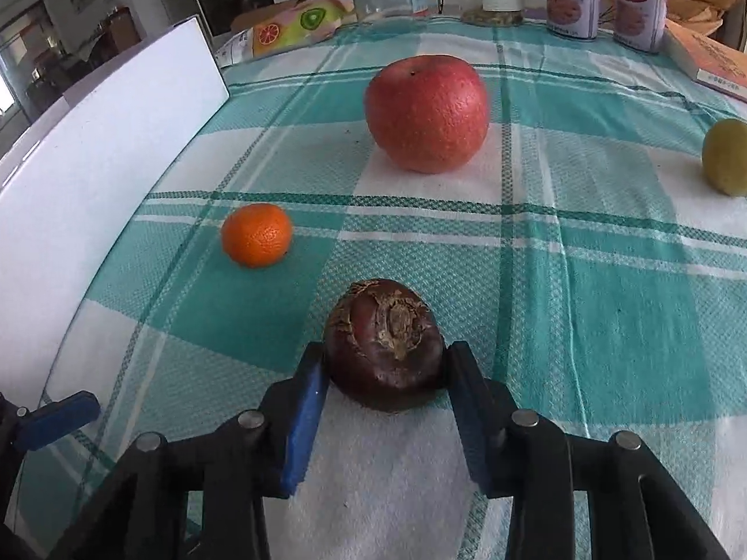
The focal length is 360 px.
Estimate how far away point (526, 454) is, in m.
0.066
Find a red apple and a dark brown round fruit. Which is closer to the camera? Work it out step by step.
Red apple: at (426, 105), depth ≈ 14.9 cm
Dark brown round fruit: at (381, 339), depth ≈ 11.0 cm
Depths: 11.0 < 14.9
Answer: dark brown round fruit
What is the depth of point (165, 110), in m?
0.238
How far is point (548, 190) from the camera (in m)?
0.168
